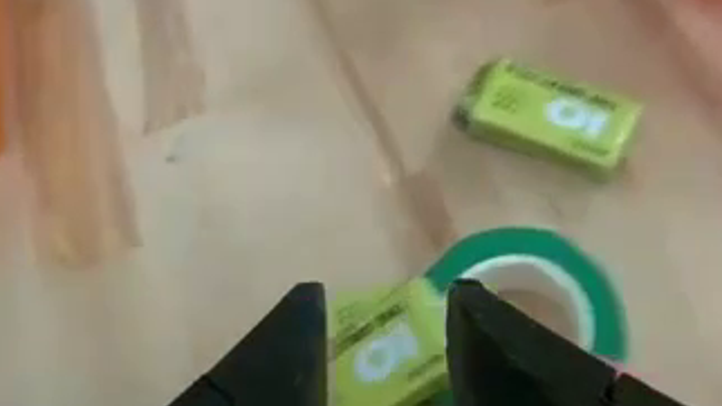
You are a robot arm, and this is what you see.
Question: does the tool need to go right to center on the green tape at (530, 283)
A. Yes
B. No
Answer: A. Yes

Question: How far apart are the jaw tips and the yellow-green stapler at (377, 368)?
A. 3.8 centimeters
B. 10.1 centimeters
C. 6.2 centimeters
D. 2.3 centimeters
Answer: B. 10.1 centimeters

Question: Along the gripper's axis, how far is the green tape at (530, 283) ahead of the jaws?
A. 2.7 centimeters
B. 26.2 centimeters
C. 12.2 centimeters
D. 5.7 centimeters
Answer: C. 12.2 centimeters

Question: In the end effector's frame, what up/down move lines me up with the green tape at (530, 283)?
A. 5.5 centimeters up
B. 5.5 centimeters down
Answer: B. 5.5 centimeters down

